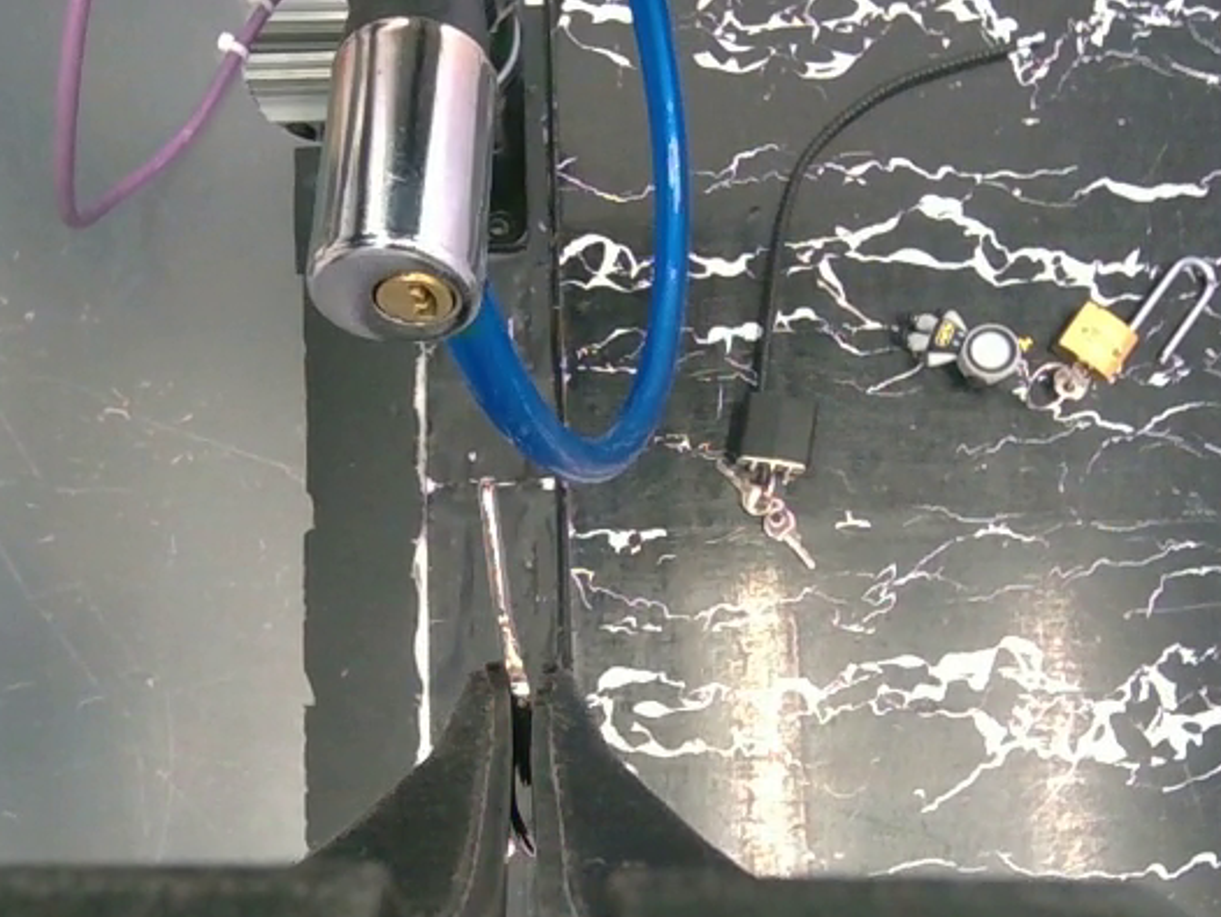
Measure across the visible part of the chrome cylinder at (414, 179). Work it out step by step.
Real size ≈ 2.3 cm
Endpoints: (319, 174), (488, 183)
Size in pixels = √((488 − 319)² + (183 − 174)²) = 169 px
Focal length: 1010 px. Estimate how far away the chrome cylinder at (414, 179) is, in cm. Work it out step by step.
Depth = focal length × real size / size in pixels = 1010 × 2.3 / 169 = 13.7 cm
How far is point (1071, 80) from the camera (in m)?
0.487
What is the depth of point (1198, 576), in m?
0.463
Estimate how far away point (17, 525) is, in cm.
47.0
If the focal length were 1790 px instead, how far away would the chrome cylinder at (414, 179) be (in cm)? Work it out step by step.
Depth = focal length × real size / size in pixels = 1790 × 2.3 / 169 = 24.4 cm
